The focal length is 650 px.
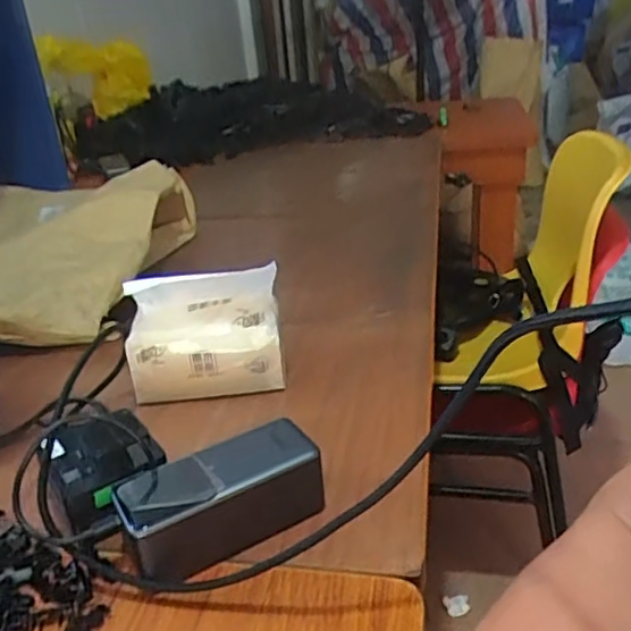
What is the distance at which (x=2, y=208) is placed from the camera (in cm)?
100.6

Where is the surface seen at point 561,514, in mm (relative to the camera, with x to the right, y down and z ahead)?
(373, 303, 981)

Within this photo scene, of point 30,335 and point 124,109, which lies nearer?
point 30,335

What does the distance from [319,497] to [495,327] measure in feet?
2.271

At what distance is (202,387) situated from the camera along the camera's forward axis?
571 millimetres

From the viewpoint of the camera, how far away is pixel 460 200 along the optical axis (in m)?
2.382

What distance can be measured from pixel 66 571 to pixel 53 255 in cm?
41.0

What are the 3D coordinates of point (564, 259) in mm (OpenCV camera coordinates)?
(404, -91, 1046)

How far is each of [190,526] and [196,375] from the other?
0.195 m

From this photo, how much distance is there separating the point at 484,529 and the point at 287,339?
0.815 meters

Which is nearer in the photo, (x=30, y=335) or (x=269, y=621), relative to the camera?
(x=269, y=621)

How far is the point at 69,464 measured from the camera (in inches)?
17.53

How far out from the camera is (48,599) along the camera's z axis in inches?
15.46

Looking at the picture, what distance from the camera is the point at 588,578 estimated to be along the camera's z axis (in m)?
0.290

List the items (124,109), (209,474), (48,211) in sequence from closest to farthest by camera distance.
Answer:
(209,474), (48,211), (124,109)

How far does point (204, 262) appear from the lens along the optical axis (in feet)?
3.342

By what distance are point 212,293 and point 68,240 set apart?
247 mm

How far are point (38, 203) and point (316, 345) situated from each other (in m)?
0.610

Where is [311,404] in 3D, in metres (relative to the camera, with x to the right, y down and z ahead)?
(-0.003, 0.077, 0.559)

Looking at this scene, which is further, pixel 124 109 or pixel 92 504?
pixel 124 109

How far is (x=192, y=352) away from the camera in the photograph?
0.558 m

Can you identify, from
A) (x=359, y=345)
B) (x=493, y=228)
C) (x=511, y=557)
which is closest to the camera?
(x=359, y=345)

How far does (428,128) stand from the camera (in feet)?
5.530
